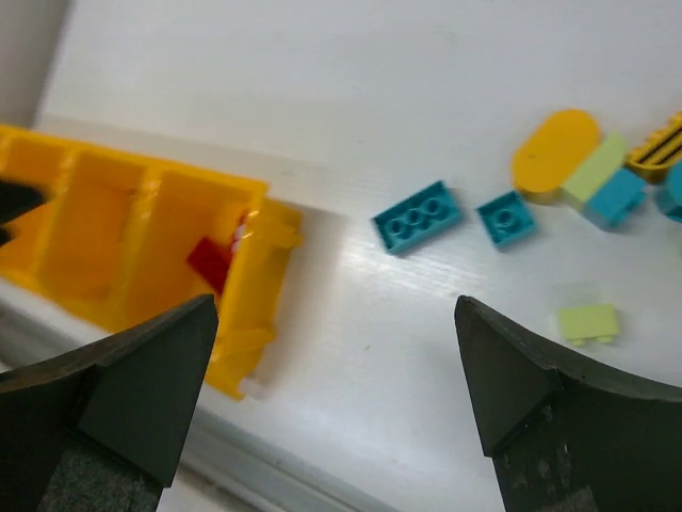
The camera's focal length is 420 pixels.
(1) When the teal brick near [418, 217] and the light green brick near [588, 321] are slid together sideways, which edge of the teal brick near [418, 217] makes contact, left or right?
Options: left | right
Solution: right
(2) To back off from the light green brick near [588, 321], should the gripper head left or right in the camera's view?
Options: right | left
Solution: left
